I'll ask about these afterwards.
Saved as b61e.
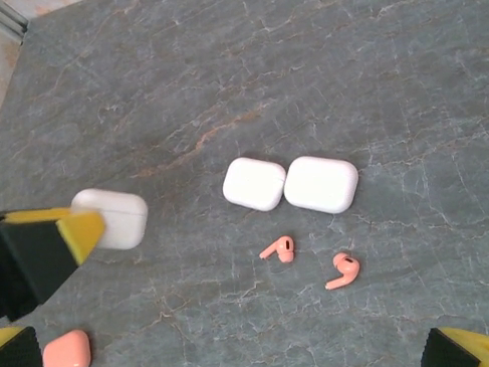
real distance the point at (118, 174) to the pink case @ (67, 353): 21 cm
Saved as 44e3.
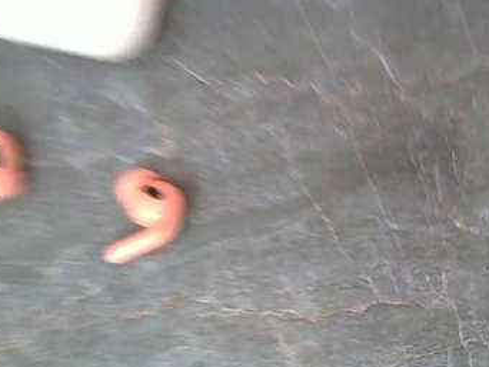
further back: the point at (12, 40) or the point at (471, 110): the point at (12, 40)
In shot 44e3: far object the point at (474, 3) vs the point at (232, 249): the point at (232, 249)
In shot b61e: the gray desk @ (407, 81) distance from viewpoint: 34 cm
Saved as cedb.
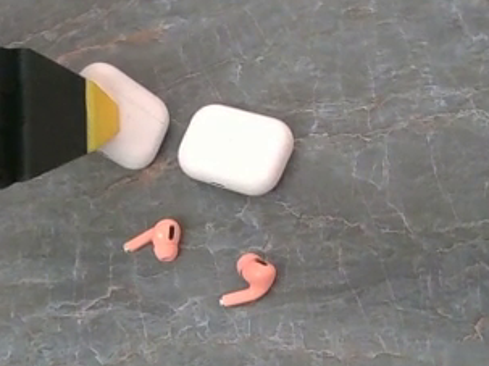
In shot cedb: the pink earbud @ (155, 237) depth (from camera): 33 cm
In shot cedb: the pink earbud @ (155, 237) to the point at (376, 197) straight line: 12 cm
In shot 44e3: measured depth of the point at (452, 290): 15 cm
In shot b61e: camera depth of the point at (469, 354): 8 cm
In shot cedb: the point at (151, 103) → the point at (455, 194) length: 17 cm
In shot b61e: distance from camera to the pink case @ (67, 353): 39 cm
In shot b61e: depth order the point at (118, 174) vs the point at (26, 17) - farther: the point at (26, 17)
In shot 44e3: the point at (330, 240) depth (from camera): 16 cm
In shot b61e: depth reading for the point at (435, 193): 30 cm
